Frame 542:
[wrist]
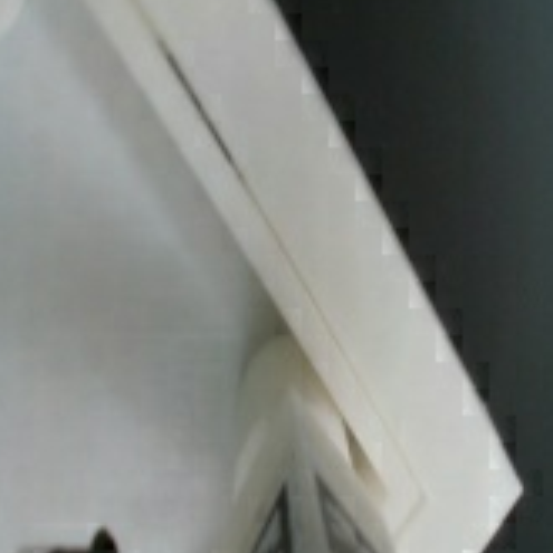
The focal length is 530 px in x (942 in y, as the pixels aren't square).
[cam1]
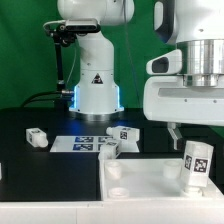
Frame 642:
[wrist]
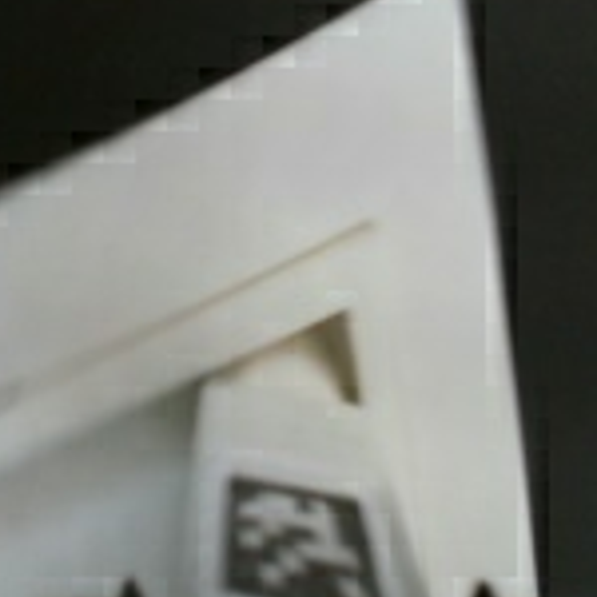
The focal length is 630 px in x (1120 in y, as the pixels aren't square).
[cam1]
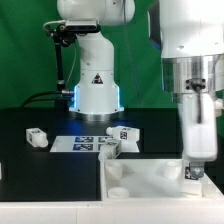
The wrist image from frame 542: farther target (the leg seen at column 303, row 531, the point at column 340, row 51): the point at column 340, row 51
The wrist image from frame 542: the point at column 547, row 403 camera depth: 0.17m
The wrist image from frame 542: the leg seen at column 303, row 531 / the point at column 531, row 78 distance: 0.11m
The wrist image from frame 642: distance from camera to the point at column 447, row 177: 0.11m
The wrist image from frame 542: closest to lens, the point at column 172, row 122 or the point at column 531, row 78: the point at column 172, row 122
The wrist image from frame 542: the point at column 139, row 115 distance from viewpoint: 0.15m
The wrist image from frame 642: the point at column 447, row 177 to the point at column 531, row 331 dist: 0.05m
